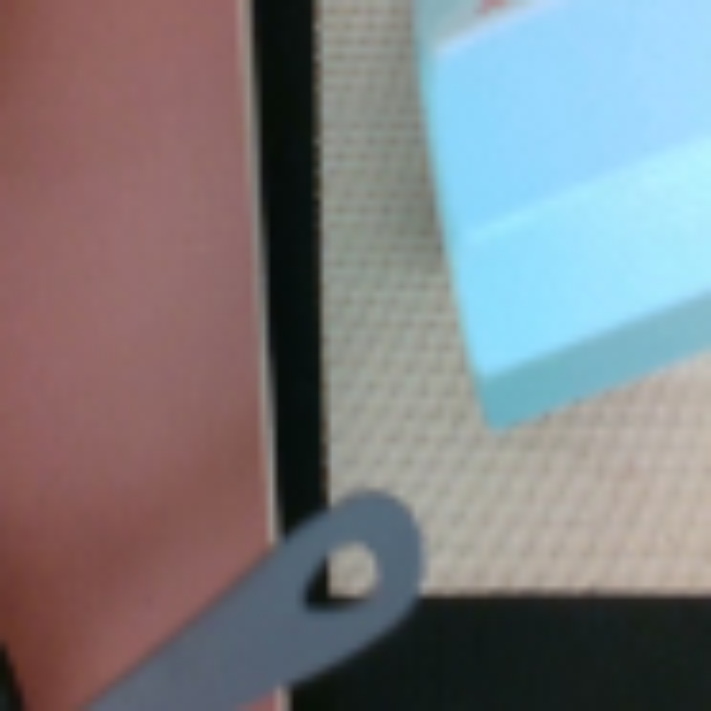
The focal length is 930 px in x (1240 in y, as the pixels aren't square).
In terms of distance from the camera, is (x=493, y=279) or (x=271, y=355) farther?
(x=271, y=355)

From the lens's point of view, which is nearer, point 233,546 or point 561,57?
point 561,57

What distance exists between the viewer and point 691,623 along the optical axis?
25.6 cm

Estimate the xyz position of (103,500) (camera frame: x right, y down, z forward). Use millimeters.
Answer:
(-56, 24, 207)

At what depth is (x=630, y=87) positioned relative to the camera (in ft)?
0.480

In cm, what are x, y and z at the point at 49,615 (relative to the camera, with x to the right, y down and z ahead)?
(-6.9, 4.4, 21.4)

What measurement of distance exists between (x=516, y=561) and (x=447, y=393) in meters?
0.041

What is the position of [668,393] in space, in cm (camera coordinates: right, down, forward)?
(8.1, 0.7, 24.1)

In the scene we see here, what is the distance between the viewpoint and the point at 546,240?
0.480 feet

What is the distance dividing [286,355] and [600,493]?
8.8 centimetres

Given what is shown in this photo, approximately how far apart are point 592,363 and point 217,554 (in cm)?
9.4

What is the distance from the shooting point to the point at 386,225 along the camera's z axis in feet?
0.741

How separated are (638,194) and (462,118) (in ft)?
0.096

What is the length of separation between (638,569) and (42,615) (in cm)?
15.2

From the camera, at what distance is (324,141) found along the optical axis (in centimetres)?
21.9

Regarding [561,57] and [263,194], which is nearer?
[561,57]

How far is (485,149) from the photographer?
150 mm

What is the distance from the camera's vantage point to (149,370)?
19.9 cm

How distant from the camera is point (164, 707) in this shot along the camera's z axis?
0.536 feet

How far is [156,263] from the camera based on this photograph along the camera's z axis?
0.636ft
